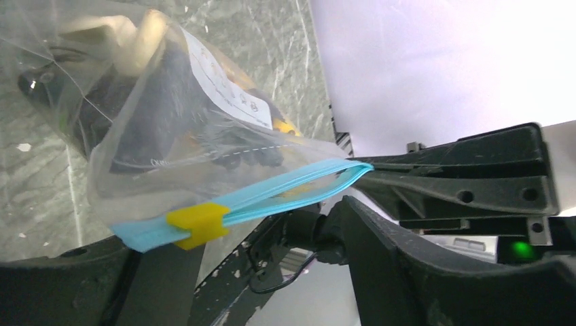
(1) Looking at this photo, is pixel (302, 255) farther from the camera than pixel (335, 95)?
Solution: No.
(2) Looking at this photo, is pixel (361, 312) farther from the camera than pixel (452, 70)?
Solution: No.
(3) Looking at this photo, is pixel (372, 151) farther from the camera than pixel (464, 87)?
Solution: Yes.
